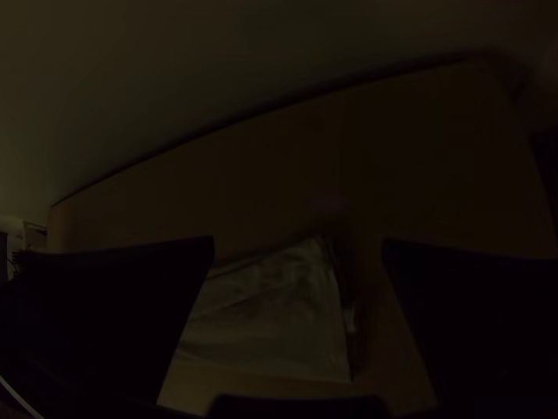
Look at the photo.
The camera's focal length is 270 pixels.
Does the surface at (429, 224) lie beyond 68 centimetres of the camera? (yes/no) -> No.
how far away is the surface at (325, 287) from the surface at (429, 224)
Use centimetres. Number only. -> 14.9
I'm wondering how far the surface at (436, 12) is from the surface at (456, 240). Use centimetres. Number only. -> 30.7
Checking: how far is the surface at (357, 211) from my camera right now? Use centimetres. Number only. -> 32.0
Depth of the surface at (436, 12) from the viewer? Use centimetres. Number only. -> 23.7
